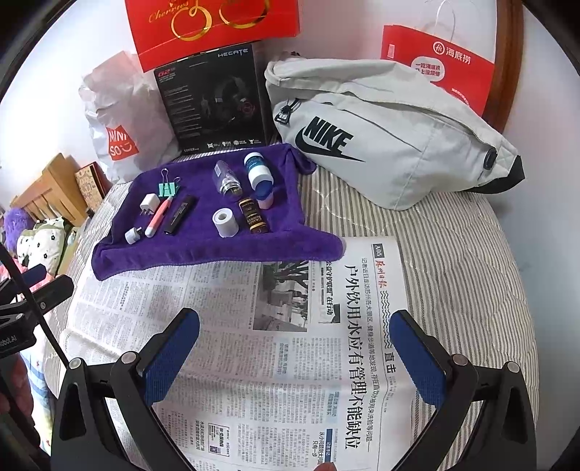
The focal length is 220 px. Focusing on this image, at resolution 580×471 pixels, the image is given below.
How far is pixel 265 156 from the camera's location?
0.372 m

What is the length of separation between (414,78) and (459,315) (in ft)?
1.034

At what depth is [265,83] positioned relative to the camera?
33.7 cm

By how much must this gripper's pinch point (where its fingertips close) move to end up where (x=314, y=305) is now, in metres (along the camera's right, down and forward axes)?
(0.021, 0.029, 0.112)

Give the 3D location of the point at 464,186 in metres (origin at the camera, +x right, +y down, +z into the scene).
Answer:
(0.240, -0.085, 0.240)

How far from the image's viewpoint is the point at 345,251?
270 mm

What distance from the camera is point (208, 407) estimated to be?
0.561 feet

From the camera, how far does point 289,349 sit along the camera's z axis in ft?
0.703

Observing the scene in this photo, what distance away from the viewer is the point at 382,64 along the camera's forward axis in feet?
0.707

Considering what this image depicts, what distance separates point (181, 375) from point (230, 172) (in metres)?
0.294

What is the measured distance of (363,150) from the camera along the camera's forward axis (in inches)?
10.63

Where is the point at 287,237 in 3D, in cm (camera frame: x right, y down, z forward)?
(-0.9, -1.0, 25.5)

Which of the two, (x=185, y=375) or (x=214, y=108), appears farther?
(x=214, y=108)

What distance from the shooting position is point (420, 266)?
0.259m

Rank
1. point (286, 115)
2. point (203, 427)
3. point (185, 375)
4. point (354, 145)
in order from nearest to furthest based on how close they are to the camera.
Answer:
point (203, 427), point (185, 375), point (354, 145), point (286, 115)

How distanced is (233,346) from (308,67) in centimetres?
39.2

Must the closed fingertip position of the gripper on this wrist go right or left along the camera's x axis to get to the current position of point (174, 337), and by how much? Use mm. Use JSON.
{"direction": "left", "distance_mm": 53}

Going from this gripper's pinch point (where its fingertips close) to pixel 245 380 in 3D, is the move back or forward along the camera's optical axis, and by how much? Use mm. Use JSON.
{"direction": "forward", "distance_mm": 56}

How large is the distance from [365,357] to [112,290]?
37.1 cm

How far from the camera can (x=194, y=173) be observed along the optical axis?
15.19 inches

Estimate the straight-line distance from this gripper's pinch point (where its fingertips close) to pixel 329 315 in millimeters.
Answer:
116

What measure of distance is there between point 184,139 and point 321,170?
315 millimetres

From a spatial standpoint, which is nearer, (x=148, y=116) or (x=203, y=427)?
(x=203, y=427)

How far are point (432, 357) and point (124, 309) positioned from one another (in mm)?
352

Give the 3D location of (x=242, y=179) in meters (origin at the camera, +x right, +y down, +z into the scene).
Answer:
(-0.091, -0.115, 0.366)

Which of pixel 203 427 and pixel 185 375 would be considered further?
pixel 185 375

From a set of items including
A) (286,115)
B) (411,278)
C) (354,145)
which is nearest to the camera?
(411,278)
